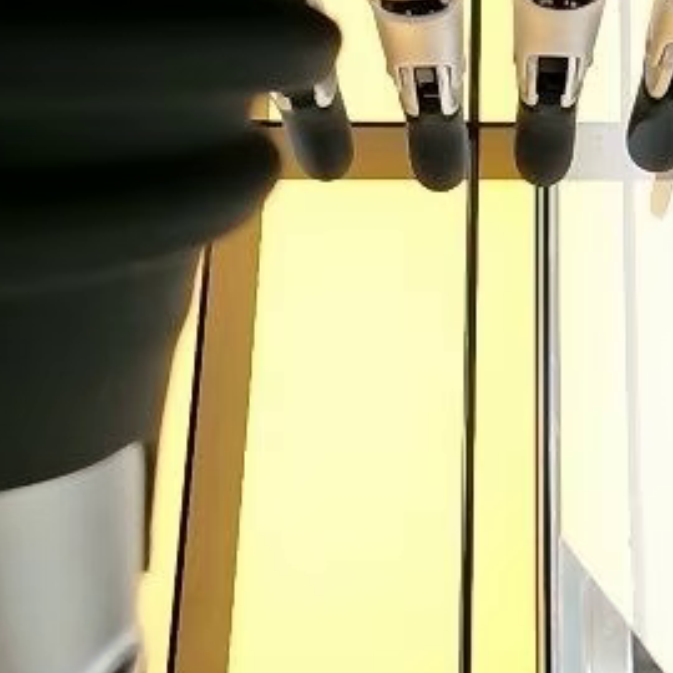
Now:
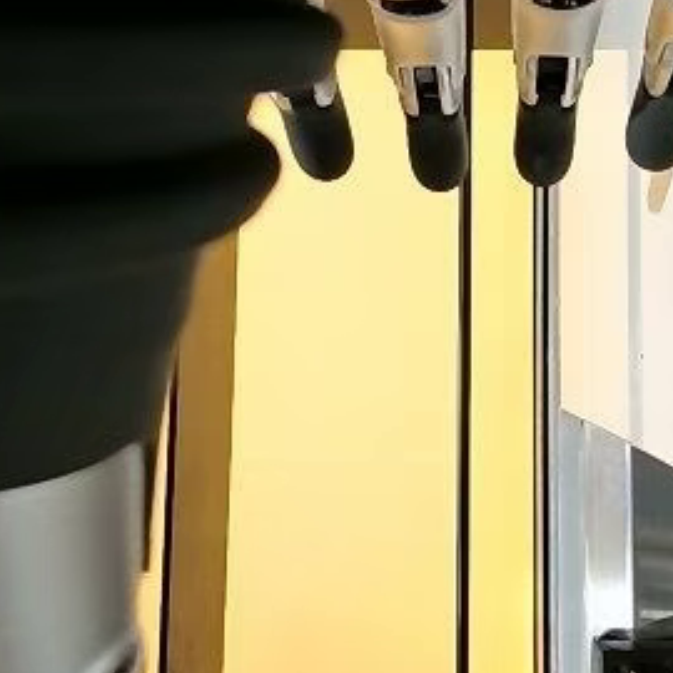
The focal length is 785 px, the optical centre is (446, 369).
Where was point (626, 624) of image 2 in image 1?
out of view
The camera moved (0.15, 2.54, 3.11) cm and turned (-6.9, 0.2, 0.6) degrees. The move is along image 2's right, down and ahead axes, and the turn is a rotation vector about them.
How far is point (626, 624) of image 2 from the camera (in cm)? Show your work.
Same point in image 1: out of view, so can't triangulate
Depth: about 54.4 cm
